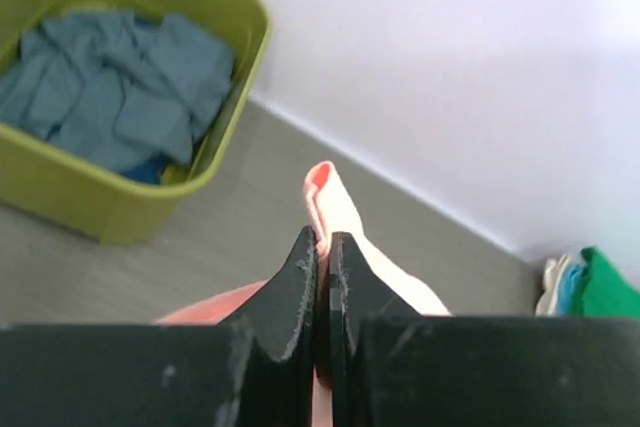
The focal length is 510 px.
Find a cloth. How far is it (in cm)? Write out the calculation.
Position in the image: (121, 90)
Opposite edges: (22, 37), (210, 123)
Size in pixels = sqrt((210 - 22)^2 + (123 - 37)^2) = 207 px
Real size: about 25.0 cm
Distance from the camera = focal length * real size / size in pixels = 510 * 25.0 / 207 = 61.6 cm
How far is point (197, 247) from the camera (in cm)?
64.1
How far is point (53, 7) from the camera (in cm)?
66.5
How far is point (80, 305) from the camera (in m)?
0.534
